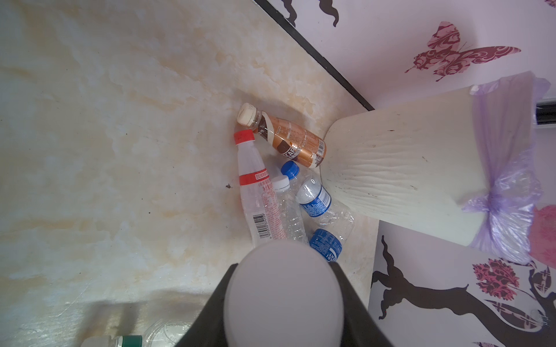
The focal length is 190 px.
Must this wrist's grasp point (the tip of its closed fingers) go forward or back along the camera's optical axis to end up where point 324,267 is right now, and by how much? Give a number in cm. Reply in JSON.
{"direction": "back", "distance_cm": 2.1}

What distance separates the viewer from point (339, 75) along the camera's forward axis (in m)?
0.514

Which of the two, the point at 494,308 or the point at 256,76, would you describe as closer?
the point at 256,76

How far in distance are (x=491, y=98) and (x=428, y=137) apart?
0.077 m

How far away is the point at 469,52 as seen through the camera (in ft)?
1.346

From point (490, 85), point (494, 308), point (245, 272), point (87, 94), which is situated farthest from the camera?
point (494, 308)

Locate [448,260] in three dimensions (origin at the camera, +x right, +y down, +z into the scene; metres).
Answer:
(0.488, 0.260, 0.564)

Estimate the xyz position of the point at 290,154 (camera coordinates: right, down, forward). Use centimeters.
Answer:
(1.7, -1.7, 33.3)

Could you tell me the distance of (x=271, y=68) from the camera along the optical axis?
0.352 metres

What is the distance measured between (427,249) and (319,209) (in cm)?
48.1

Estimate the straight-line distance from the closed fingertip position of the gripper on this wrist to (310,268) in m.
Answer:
0.029

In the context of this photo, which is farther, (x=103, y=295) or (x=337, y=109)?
(x=337, y=109)

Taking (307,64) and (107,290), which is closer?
(107,290)

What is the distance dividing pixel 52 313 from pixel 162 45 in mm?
291

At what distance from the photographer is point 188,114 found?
264 millimetres

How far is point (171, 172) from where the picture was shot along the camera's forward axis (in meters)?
0.252

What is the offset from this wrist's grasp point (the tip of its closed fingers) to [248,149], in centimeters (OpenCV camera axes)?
(-4.9, -7.4, 19.6)

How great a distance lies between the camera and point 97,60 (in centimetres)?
20.5

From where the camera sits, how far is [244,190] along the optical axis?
28.9 cm

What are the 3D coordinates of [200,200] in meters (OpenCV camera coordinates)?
(-0.116, 0.047, 0.277)

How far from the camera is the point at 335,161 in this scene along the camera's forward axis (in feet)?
1.353

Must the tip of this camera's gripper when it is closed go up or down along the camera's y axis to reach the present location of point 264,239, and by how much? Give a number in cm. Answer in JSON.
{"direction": "down", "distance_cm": 5.3}

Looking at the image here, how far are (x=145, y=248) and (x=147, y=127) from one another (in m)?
0.138

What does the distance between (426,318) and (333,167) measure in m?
0.548

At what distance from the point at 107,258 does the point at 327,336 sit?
26.2 centimetres

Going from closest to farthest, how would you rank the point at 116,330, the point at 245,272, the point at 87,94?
the point at 245,272 → the point at 87,94 → the point at 116,330

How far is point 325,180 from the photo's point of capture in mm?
442
